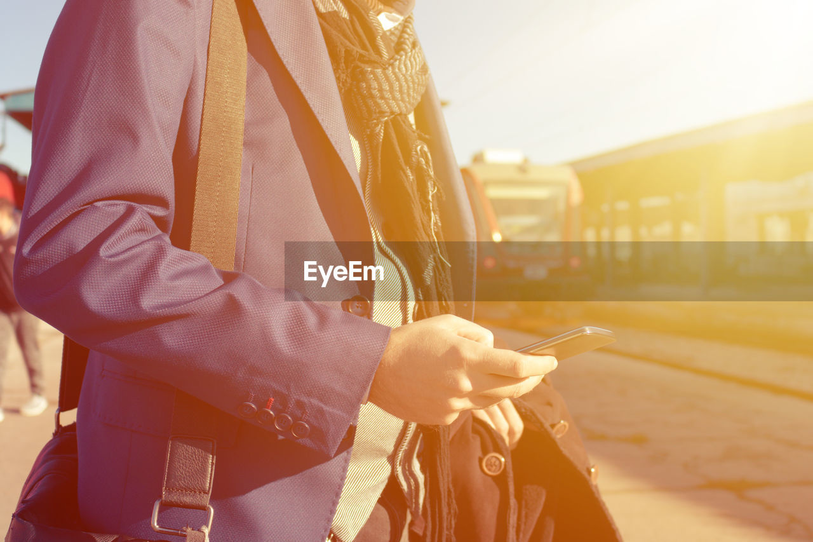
Please estimate how far the jacket pocket seen at (x=147, y=406) lies from the smartphone seen at (x=571, y=342).
Answer: Close to 38.3 centimetres.
camera to the smartphone distance pls
Answer: Approximately 97.2 centimetres.
Depth of the jacket pocket seen at (x=147, y=406) from the viewer?
Answer: I'd say 96.0 centimetres.
